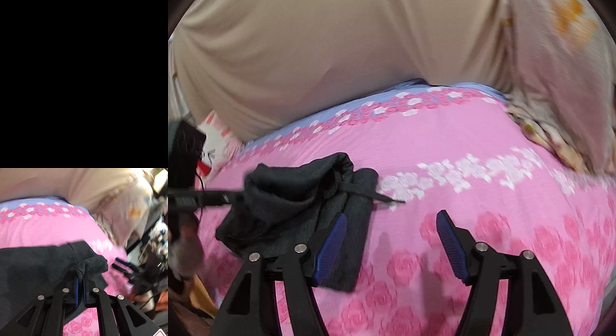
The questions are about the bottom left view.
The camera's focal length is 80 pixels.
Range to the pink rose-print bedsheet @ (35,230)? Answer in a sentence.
The pink rose-print bedsheet @ (35,230) lies at roughly 21.9 cm from the camera.
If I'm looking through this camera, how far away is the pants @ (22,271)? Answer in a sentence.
Seen from the camera, the pants @ (22,271) lie at a depth of 11.6 cm.
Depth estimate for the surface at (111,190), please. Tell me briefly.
The depth at the surface at (111,190) is 41.8 cm.
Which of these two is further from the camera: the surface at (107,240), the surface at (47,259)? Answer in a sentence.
Of the surface at (107,240) and the surface at (47,259), the more remote from the camera is the surface at (107,240).
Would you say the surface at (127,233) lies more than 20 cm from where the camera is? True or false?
true
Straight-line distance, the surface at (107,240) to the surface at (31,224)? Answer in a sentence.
Between the surface at (107,240) and the surface at (31,224), the distance is 37.1 cm.
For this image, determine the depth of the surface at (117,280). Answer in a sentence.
The z-distance from the camera to the surface at (117,280) is 28.2 cm.
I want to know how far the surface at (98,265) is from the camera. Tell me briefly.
The surface at (98,265) sits 13.5 cm from the camera.
